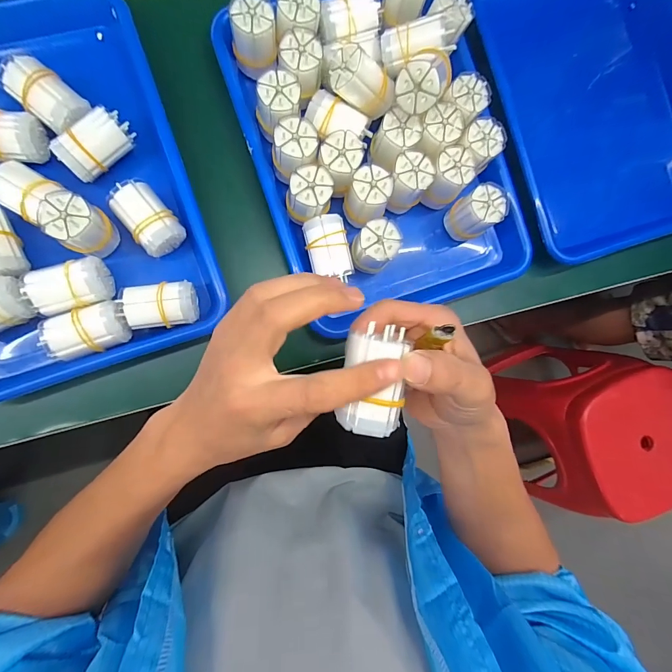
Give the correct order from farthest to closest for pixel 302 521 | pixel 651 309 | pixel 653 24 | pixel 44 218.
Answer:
pixel 651 309, pixel 653 24, pixel 302 521, pixel 44 218

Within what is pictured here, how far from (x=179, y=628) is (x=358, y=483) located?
0.894 ft

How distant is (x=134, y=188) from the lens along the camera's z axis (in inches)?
12.67

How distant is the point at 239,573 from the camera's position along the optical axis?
29.8 cm

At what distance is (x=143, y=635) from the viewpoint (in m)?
0.217

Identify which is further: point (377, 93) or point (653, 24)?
point (653, 24)

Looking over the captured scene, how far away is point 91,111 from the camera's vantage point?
0.324 meters

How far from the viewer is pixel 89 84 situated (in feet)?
1.232

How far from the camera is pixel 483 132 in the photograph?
34.3 centimetres

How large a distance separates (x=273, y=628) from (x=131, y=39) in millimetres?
494

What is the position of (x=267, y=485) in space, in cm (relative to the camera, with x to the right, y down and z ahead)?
(-8.2, 17.9, 44.1)

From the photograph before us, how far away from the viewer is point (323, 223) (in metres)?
0.341

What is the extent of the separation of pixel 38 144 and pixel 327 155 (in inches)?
9.99

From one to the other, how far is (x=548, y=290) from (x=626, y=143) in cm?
26.2

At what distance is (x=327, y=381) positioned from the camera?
0.624ft

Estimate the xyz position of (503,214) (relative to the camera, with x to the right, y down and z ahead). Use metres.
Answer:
(0.156, -0.114, 0.344)

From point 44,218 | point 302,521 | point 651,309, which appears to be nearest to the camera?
point 44,218

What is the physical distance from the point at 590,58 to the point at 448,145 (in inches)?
13.21

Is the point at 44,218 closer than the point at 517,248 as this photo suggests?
Yes

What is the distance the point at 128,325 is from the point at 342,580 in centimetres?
27.7

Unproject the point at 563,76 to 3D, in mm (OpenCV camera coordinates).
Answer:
(318, -363, 514)

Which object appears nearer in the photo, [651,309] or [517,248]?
[517,248]

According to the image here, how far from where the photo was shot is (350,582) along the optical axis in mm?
290
